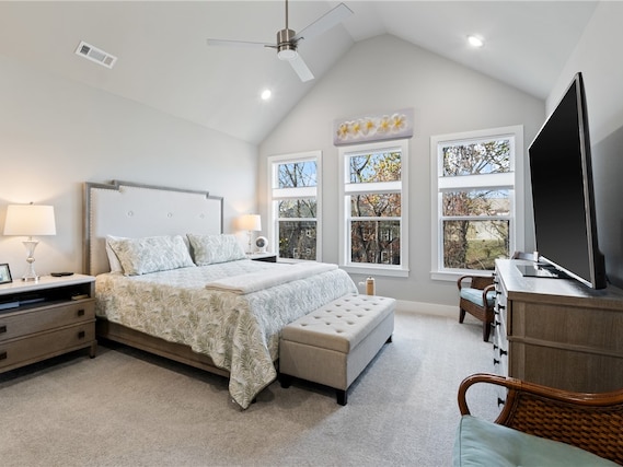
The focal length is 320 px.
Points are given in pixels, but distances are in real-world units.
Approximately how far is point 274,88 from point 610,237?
439 cm

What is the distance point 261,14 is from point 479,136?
10.1 feet

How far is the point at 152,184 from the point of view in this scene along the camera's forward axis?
409cm

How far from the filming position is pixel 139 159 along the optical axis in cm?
394

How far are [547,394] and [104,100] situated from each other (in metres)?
4.50

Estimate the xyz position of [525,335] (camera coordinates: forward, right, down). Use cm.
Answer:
(156, 99, 48)

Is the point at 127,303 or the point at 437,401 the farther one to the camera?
the point at 127,303

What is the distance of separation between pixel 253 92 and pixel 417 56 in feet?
7.84

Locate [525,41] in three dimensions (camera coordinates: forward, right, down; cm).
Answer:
(299, 191, -173)

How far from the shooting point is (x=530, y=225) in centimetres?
406

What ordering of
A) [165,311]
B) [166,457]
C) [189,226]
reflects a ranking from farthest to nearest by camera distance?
[189,226]
[165,311]
[166,457]

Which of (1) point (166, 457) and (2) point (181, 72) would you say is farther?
(2) point (181, 72)

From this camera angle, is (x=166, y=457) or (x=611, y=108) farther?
(x=611, y=108)

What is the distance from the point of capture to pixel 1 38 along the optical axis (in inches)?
104

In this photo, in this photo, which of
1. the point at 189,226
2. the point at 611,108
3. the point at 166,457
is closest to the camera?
the point at 166,457

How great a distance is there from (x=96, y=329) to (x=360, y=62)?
4979mm

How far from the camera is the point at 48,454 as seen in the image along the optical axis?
5.60 ft

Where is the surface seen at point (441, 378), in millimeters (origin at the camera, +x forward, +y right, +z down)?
(2676, 1052, 1184)

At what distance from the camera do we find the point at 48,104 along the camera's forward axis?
308cm

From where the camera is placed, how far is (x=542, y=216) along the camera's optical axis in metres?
2.34

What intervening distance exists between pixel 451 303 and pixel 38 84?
17.4 ft

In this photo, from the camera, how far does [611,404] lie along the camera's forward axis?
1.20m

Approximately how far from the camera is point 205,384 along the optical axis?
2.53 meters
